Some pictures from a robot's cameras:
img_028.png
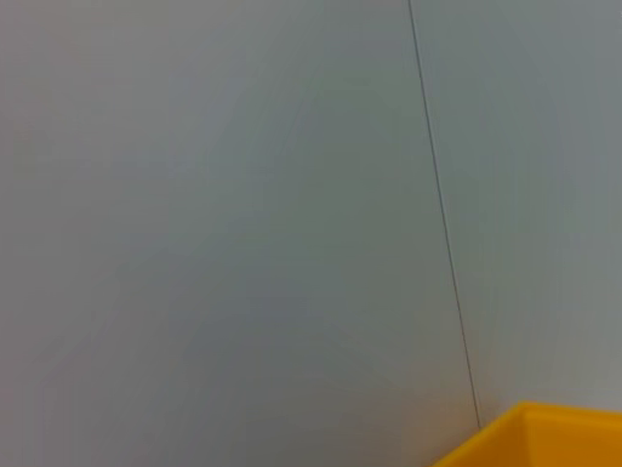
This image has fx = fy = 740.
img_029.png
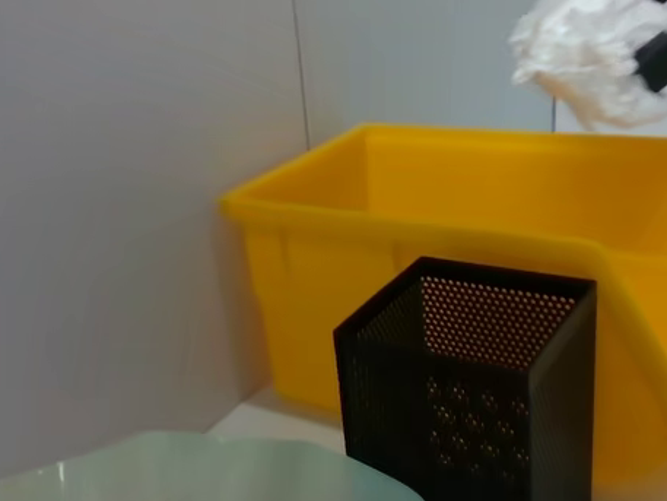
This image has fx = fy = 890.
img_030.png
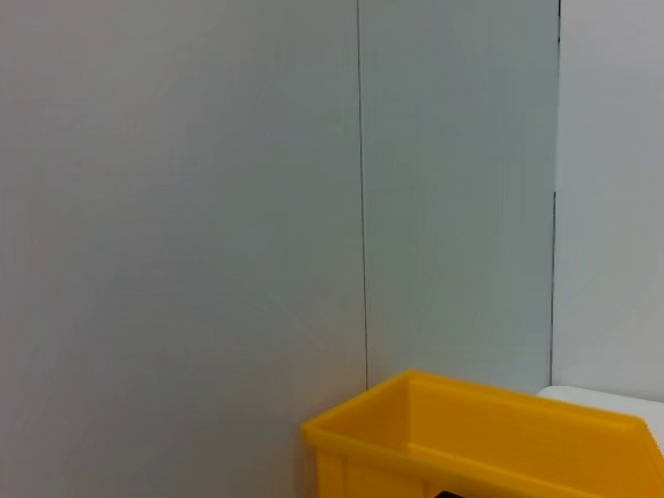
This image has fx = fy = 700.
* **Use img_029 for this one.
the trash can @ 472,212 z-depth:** 50 cm
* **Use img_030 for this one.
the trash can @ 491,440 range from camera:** 53 cm
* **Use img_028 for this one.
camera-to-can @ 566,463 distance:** 53 cm
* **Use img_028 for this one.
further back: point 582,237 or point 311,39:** point 582,237
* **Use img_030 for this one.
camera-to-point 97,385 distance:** 36 cm
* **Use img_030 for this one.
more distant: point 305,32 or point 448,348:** point 448,348
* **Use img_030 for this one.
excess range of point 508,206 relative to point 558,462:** 24 cm
